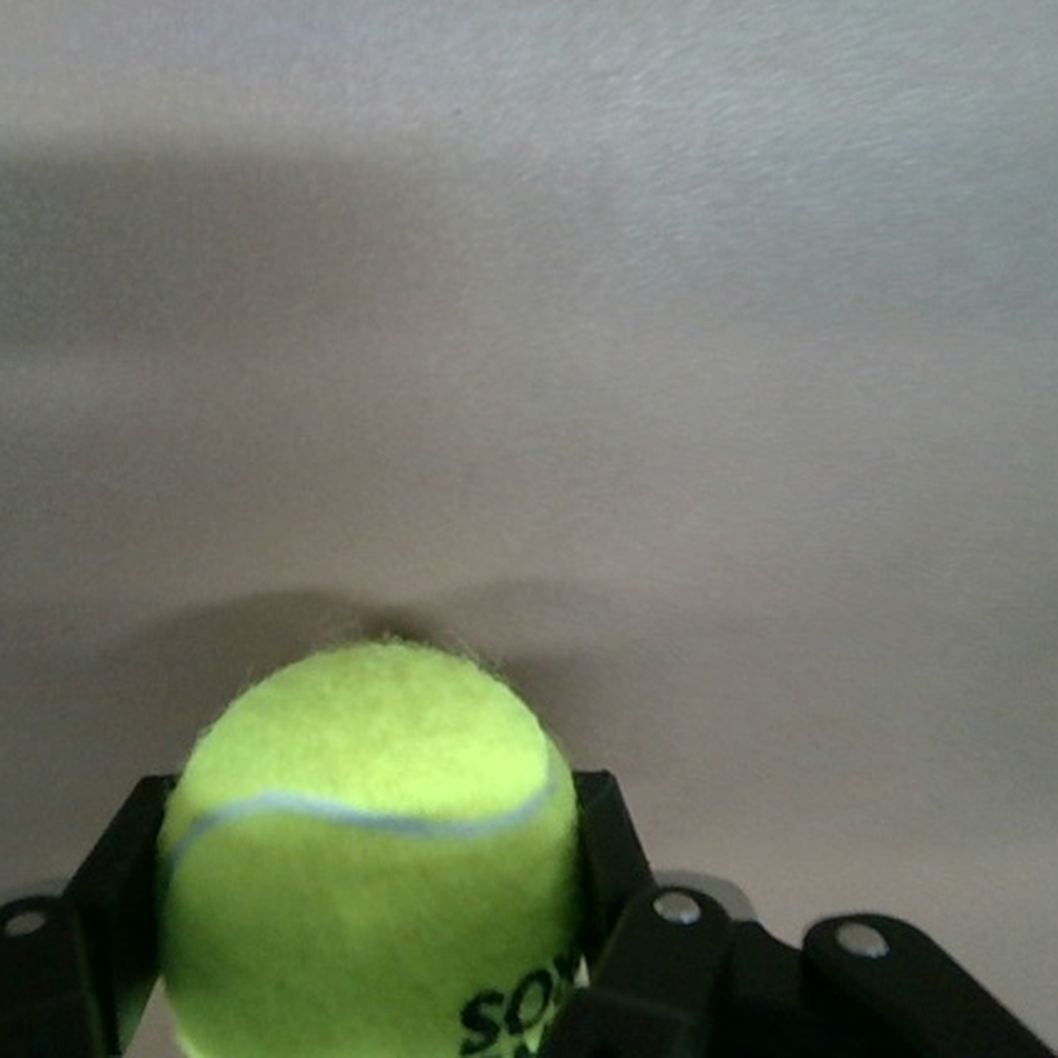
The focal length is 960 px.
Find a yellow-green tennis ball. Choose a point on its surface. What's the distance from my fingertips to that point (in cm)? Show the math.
Where the fingertips would meet: pixel (377, 815), depth ≈ 16.4 cm
Yellow-green tennis ball: pixel (371, 835), depth ≈ 12.1 cm
Forward = object depth - fingertip depth = 12.1 - 16.4 = -4.3 cm
Right of the fingertips ≈ 0.2 cm
Down from the fingertips ≈ -1.3 cm
Straight-line distance = sqrt(forward^2 + right^2 + down^2) = sqrt((-4.3)^2 + 0.2^2 + (-1.3)^2) = 4.5 cm
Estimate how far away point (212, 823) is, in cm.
12.7
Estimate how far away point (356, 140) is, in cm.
14.7
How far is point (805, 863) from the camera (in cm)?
19.2
